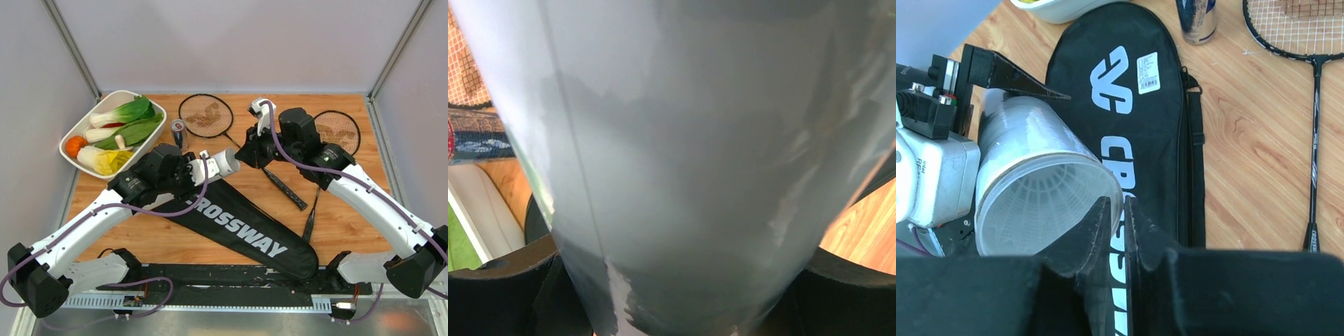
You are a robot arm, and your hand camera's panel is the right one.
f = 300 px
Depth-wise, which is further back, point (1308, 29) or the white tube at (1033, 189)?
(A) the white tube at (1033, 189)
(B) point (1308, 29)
B
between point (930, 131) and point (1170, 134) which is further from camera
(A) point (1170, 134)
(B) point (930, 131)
A
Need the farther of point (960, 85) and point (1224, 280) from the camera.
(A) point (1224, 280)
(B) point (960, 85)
B
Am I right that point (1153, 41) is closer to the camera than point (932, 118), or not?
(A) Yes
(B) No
B
